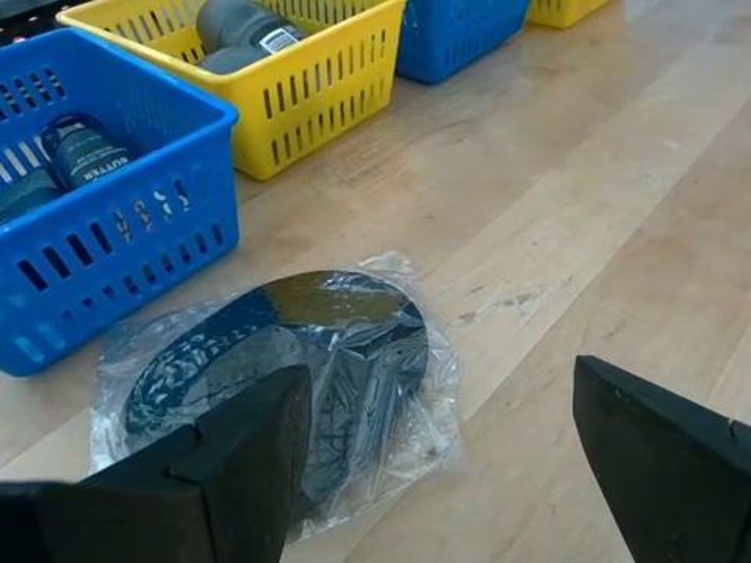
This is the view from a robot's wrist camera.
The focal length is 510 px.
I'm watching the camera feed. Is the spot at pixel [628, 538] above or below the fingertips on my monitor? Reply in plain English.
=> In the image, the spot at pixel [628, 538] is below the fingertips.
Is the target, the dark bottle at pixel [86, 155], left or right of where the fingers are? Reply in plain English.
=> In this image, the dark bottle at pixel [86, 155] sits on the gripper's left.
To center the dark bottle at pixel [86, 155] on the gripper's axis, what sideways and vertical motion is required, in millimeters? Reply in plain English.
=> The alignment correction needed for the dark bottle at pixel [86, 155] in the tool frame is 143 mm to the left and 35 mm up.
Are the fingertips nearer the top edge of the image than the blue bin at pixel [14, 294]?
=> No.
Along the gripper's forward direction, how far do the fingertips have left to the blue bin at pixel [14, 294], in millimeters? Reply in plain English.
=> Only counting the approach direction, the blue bin at pixel [14, 294] is forward of the fingertip plane by 40 mm.
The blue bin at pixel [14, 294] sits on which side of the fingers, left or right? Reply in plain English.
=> Aligning the TCP with the blue bin at pixel [14, 294] requires a shift to the left.
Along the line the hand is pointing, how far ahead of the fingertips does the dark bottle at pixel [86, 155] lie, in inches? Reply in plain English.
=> To be level with the dark bottle at pixel [86, 155], the gripper must still advance 5.0 in.
